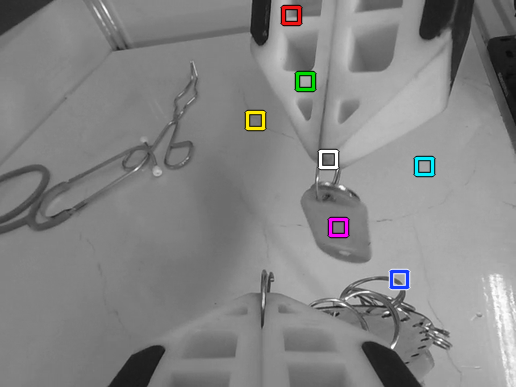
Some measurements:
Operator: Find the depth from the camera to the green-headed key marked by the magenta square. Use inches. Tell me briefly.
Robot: About 4.0 in.
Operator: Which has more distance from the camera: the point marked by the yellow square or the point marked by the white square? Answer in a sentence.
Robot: The farther one is the point marked by the yellow square.
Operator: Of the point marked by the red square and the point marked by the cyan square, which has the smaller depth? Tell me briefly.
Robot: Going with the point marked by the red square.
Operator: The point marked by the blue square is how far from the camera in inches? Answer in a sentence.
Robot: Its depth is about 9.8 in.
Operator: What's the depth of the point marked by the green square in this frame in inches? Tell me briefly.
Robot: 3.2 in from the camera.
